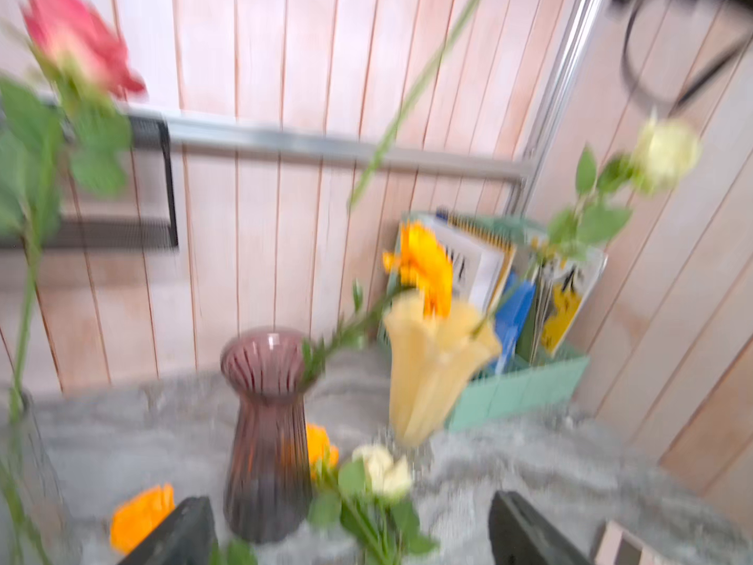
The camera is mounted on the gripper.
**Along the gripper's pointing direction, how far is the fingertip plane from the purple vase located at (267, 437)?
a. 15.3 inches
b. 7.3 inches**
b

**Sideways distance, fingertips to the purple vase located at (267, 437)?
a. right: 3.1 inches
b. left: 3.1 inches**
b

